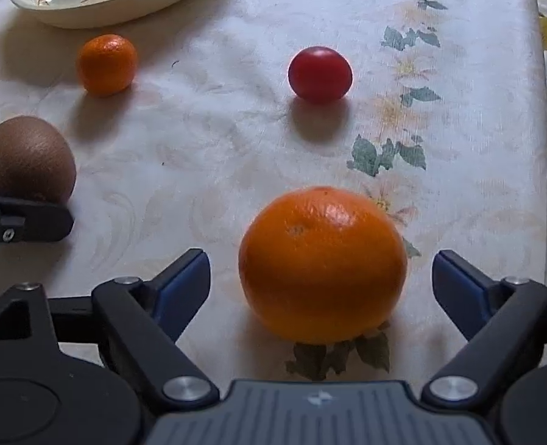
Question: So how much further back is the spot at pixel (323, 23) than the spot at pixel (301, 99), then, in cm? Use a full sentence.
Answer: Along the viewing axis, the spot at pixel (323, 23) lies beyond the spot at pixel (301, 99) by 3.5 centimetres.

Question: So how much further back is the spot at pixel (296, 349) than the orange at pixel (323, 263), then, in cm? Use a full sentence.
Answer: Along the viewing axis, the spot at pixel (296, 349) lies beyond the orange at pixel (323, 263) by 2.7 centimetres.

Question: So how much further back is the spot at pixel (51, 63) than the spot at pixel (328, 377), then, in cm? Use a full sentence.
Answer: Along the viewing axis, the spot at pixel (51, 63) lies beyond the spot at pixel (328, 377) by 10.9 centimetres.

